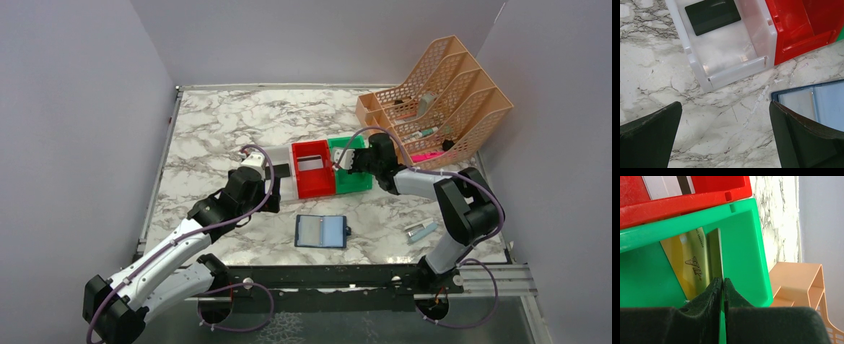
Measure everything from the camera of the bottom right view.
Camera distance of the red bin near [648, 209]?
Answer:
About 82 mm.
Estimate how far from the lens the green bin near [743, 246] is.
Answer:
About 166 mm.
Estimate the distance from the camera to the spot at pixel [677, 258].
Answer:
About 172 mm.
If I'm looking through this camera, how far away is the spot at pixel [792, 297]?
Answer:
About 269 mm.
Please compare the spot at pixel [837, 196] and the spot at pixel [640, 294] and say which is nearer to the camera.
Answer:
The spot at pixel [640, 294].
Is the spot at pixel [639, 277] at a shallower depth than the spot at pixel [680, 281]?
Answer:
Yep.
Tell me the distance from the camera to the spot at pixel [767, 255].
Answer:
About 318 mm.
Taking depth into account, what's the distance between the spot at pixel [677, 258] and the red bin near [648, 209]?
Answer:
About 96 mm.
